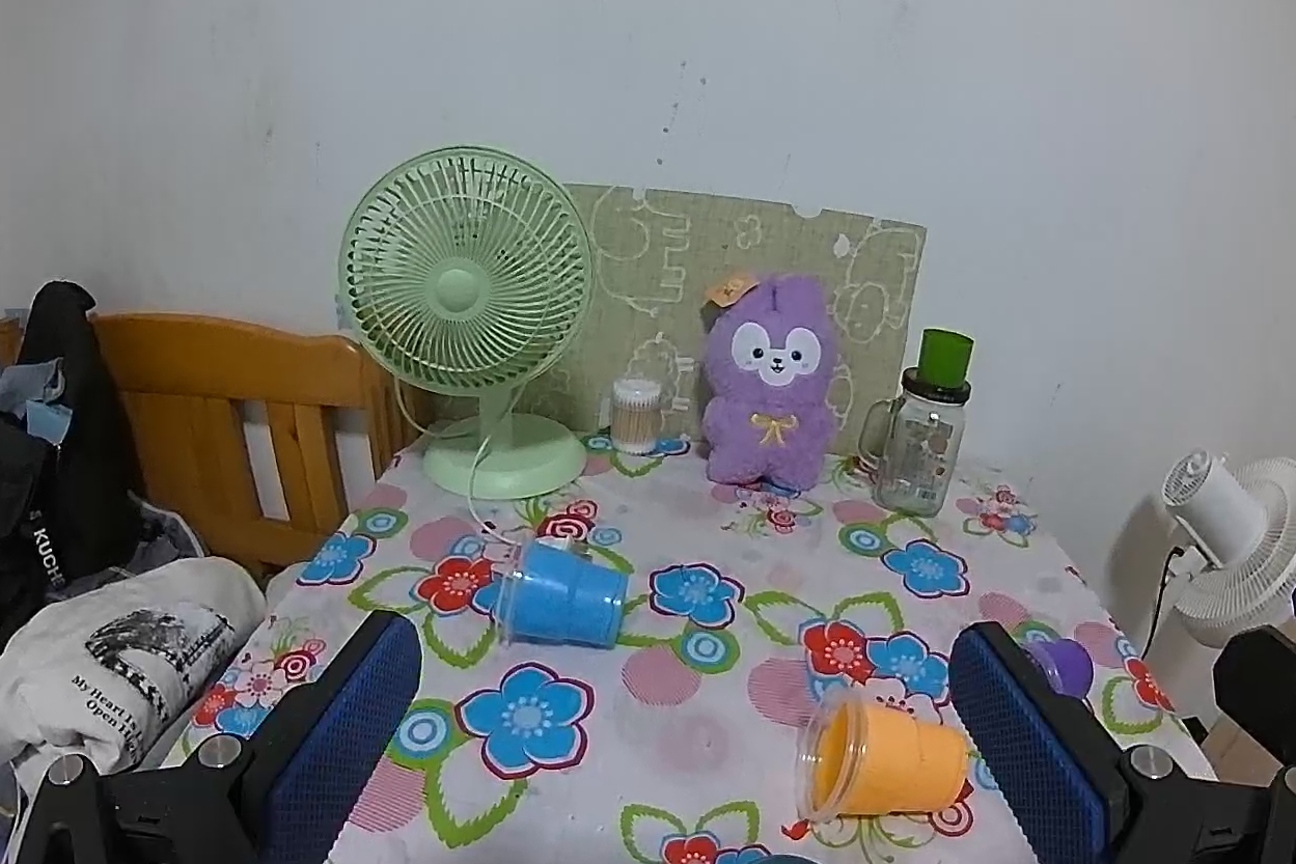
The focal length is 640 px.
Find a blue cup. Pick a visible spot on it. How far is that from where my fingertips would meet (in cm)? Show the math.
Where the fingertips would meet: at (678, 598), depth ≈ 13.1 cm
Blue cup: at (563, 597), depth ≈ 40.1 cm
Ahead = object depth - fingertip depth = 40.1 - 13.1 = 27.0 cm
Right of the fingertips ≈ -7.5 cm
Down from the fingertips ≈ 7.3 cm
Straight-line distance = sqrt(ahead^2 + right^2 + down^2) = sqrt(27.0^2 + (-7.5)^2 + 7.3^2) = 29.0 cm
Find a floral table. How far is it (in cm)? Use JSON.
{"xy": [572, 789], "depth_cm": 31.6}
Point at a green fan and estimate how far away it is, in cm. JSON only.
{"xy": [468, 323], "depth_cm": 48.8}
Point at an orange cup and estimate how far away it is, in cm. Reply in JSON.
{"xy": [885, 758], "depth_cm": 28.2}
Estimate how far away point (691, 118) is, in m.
0.617
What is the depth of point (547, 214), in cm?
47.7
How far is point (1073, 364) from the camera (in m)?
0.712
